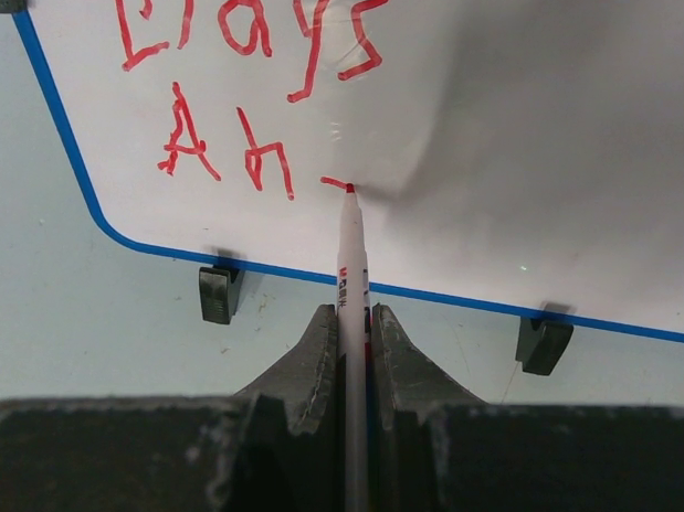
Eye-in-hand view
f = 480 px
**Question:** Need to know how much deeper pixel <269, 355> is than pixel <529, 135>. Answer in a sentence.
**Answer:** The additional distance from the camera to pixel <269, 355>, beyond pixel <529, 135>, is 3.1 inches.

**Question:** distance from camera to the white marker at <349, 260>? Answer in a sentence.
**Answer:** Seen from the camera, the white marker at <349, 260> lies at a depth of 5.9 inches.

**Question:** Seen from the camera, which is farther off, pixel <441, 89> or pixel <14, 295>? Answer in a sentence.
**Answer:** Depth comparison of pixel <441, 89> and pixel <14, 295>: the farther is pixel <14, 295>.

